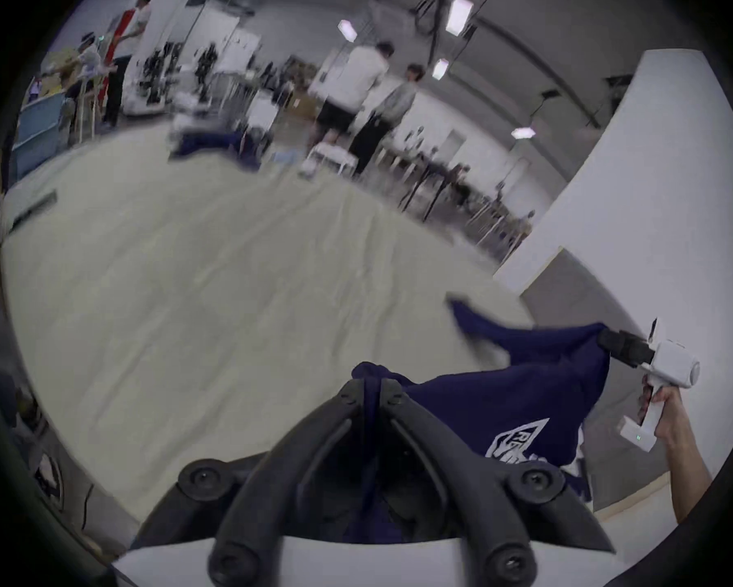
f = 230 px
Of the surface at 280,360 and the surface at 544,127, the lower depth value goes to the surface at 280,360.
In this photo, of the surface at 546,232 and the surface at 356,114, the one closer to the camera is the surface at 546,232.
Comparing how far the surface at 470,92 and the surface at 174,309 are from the camera, the nearer is the surface at 174,309.
Looking through the camera, the surface at 219,163 is about 53 centimetres away.
A string stretched from the surface at 470,92 to the surface at 280,360 would measure 959 centimetres.
A straight line from the surface at 174,309 to the surface at 219,163 would be 53 centimetres long.
